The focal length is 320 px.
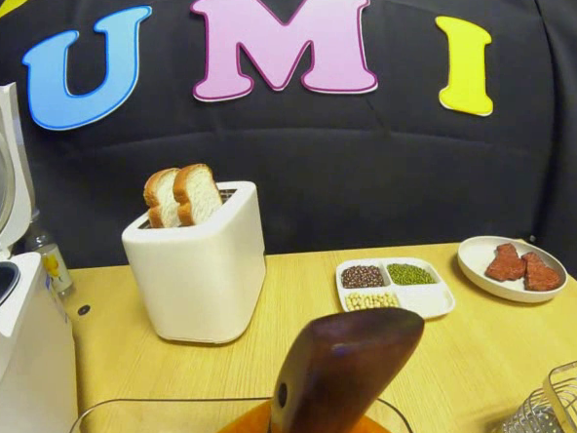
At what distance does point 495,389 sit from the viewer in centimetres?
21.8

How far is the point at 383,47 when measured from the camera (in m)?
0.55

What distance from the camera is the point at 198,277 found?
0.986ft

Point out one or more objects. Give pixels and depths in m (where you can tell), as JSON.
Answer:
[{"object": "wire chopstick holder", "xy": [565, 425]}, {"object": "wooden spoon", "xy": [336, 374], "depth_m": 0.060}]

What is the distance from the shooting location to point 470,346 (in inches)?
11.36

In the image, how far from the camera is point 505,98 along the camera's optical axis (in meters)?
0.61

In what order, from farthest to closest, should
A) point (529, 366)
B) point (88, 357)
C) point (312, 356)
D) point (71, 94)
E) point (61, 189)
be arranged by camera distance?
point (61, 189)
point (71, 94)
point (88, 357)
point (529, 366)
point (312, 356)

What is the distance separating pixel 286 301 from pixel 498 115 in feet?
2.39

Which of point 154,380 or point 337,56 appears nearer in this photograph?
point 154,380

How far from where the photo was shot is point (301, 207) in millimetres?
651

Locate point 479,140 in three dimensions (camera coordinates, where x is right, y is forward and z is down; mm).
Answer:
(459, 647, -232)

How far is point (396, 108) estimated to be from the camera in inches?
23.77

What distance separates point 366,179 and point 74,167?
624 millimetres

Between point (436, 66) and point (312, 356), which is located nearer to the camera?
point (312, 356)

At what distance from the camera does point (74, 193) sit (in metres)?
0.56

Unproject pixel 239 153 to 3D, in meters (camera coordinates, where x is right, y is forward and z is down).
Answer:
(-0.096, 0.600, -0.142)

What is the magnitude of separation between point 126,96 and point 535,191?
1.07 metres

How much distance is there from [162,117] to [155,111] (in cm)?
2.1
